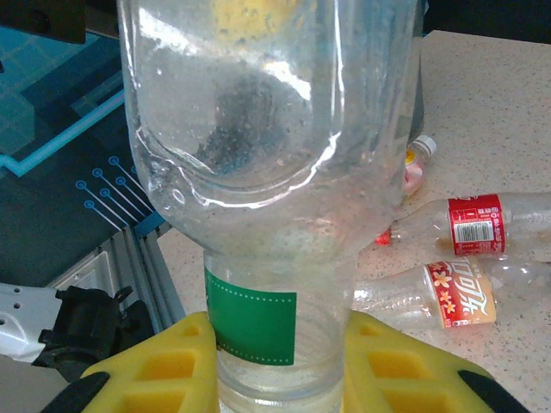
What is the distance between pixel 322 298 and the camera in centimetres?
7.1

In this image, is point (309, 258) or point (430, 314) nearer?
point (309, 258)

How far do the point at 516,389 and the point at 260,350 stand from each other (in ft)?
1.047

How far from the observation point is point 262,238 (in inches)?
2.59

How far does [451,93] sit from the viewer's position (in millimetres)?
548

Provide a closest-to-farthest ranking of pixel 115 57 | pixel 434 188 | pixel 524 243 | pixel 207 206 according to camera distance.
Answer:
1. pixel 207 206
2. pixel 524 243
3. pixel 434 188
4. pixel 115 57

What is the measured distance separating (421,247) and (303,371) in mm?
365

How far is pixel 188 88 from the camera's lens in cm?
6.1

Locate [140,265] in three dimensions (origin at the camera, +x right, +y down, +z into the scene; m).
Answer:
(-0.243, 0.099, 0.601)

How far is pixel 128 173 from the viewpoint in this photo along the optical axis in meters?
0.646

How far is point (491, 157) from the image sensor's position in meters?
0.440

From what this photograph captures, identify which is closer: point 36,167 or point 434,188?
point 434,188

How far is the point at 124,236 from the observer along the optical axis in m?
0.676

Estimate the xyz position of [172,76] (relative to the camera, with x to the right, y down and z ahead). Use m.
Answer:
(-0.019, -0.025, 0.062)

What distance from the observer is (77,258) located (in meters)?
0.684

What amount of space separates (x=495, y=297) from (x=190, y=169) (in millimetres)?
339

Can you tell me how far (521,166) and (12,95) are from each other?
0.719 m

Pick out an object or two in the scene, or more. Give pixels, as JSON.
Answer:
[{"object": "clear bottle", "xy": [258, 172]}]
